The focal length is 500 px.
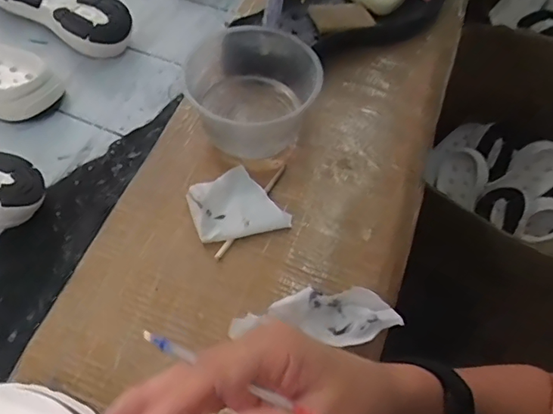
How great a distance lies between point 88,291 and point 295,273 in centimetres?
18.3

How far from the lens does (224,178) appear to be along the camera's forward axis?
495 millimetres

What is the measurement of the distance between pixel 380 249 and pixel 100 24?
1.430ft

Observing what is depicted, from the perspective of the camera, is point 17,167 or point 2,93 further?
point 2,93

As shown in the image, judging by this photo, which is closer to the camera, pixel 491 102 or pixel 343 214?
pixel 343 214

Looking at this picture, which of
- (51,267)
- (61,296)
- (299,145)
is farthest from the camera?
(299,145)

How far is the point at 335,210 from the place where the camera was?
50.0 centimetres

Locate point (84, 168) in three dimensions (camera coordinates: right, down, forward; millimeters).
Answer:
(-214, -43, 547)

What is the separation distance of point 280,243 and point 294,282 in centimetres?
4.1

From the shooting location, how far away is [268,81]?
549 mm

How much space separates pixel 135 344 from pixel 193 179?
174mm

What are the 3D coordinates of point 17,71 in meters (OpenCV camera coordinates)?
(-0.310, -0.163, 0.584)

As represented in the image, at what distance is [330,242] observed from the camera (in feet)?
1.577

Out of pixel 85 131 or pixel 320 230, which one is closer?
pixel 320 230

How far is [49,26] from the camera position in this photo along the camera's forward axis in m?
0.638

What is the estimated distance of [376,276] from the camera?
0.469 metres

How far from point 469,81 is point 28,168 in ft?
2.834

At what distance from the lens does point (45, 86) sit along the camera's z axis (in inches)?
22.29

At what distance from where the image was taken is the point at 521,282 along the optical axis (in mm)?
864

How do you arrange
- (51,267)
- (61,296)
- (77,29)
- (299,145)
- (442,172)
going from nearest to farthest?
1. (61,296)
2. (51,267)
3. (299,145)
4. (77,29)
5. (442,172)

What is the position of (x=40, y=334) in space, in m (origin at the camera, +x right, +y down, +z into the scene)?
(-0.195, 0.105, 0.403)

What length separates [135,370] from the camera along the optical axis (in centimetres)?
40.0

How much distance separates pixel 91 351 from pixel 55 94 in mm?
324
